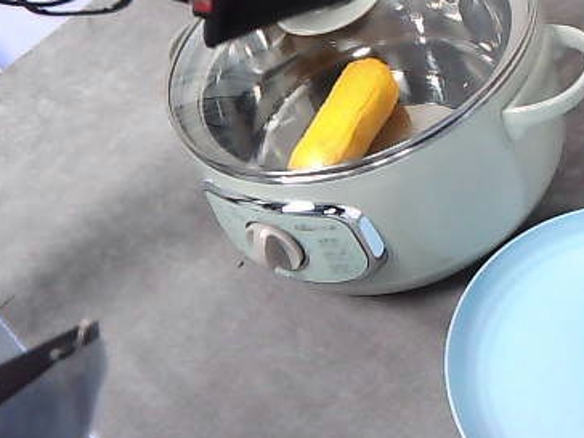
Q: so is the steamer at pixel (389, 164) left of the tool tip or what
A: Nope.
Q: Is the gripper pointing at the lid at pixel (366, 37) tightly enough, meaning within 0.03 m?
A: Yep.
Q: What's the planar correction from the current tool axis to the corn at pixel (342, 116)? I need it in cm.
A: In gripper coordinates, pointing the fingers straight at the corn at pixel (342, 116) calls for a shift of 1.1 cm left and 5.0 cm down.
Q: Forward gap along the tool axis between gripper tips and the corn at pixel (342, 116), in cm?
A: Close to 35.9 cm.
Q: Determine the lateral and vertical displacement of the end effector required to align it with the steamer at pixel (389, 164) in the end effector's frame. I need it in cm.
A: Move the gripper 1.6 cm right and 4.7 cm down.
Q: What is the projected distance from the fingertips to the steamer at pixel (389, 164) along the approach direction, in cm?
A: About 24.7 cm, forward only.
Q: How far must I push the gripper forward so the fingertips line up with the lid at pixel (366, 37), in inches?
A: Roughly 17.4 in ahead of the tips.
